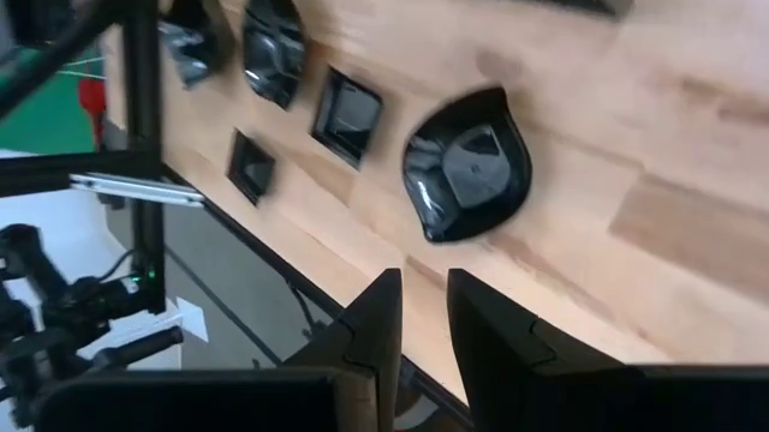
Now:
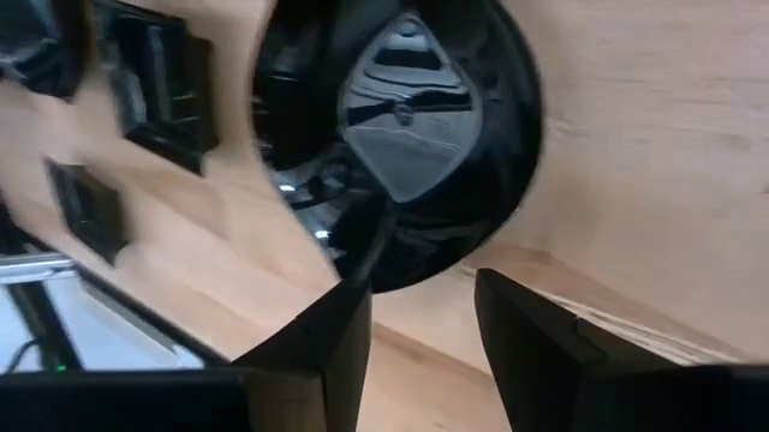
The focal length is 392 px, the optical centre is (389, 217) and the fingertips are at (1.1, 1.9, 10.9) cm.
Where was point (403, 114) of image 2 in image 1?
[474, 167]
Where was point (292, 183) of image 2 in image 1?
[414, 189]
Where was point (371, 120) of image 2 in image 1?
[459, 167]
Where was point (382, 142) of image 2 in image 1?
[461, 178]
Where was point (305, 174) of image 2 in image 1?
[422, 186]
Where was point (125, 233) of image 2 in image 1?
[269, 186]
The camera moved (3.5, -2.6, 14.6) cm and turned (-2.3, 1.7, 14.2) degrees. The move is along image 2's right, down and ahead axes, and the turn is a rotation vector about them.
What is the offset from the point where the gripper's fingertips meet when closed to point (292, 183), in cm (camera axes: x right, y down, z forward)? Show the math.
Same point in image 1: (414, 189)
Lens distortion: small
Without the rotation = (414, 189) rotated by (2.3, -1.7, -14.2) degrees = (393, 169)
Disparity in x = 393 - 292 = 101 px
Pixels from centre = 393 - 389 = 4 px
Depth = (focal length · move right - pixels from centre · move ahead) / disparity = (392 · 3.5 - 4 · 14.6) / 101 = (1372 - 58.4) / 101 = 1313.6 / 101 = 13.0 cm
Right of the camera = (x - centre x) · depth / focal length = (292 - 389) · 13.0 / 392 = -3.2 cm
Down from the camera = (y - centre y) · depth / focal length = (183 - 217) · 13.0 / 392 = -1.1 cm
Offset = (right, down, depth) - fingertips = (-3.2, -1.1, 13.0) - (1.1, 1.9, 10.9) = (-4.3, -3.0, 2.1) cm
Would closing now pinch that exact spot? no
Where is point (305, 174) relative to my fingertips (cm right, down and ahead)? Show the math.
Same point in image 1: (422, 186)
Lens distortion: small
Without the rotation = (422, 186) rotated by (2.3, -1.7, -14.2) degrees = (400, 165)
Disparity in x = 400 - 305 = 95 px
Pixels from centre = 400 - 389 = 11 px
Depth = (focal length · move right - pixels from centre · move ahead) / disparity = (392 · 3.5 - 11 · 14.6) / 95 = (1372 - 160.6) / 95 = 1211.4 / 95 = 12.8 cm
Right of the camera = (x - centre x) · depth / focal length = (305 - 389) · 12.8 / 392 = -2.7 cm
Down from the camera = (y - centre y) · depth / focal length = (174 - 217) · 12.8 / 392 = -1.4 cm
Offset = (right, down, depth) - fingertips = (-2.7, -1.4, 12.8) - (1.1, 1.9, 10.9) = (-3.8, -3.3, 1.9) cm
Would closing now pinch that exact spot? no
